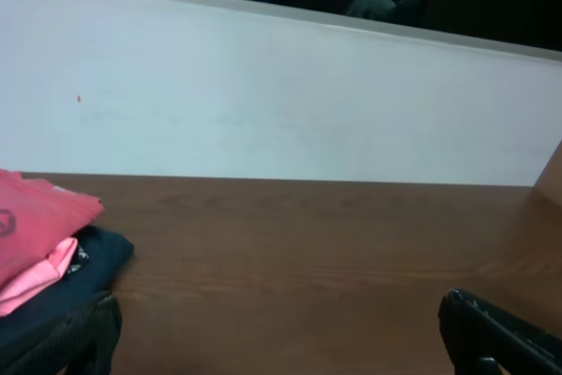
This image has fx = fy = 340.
**whats the distance to the navy garment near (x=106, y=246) from the gripper fingers**
44.2 cm

**How far ahead of your fingertips is the red cloth near (x=11, y=214), counting only the way the gripper faces?**
25.3 cm

**how much do we shift the wrist sideways to center the fingers on the red cloth near (x=11, y=214)**
Left by 30.3 cm

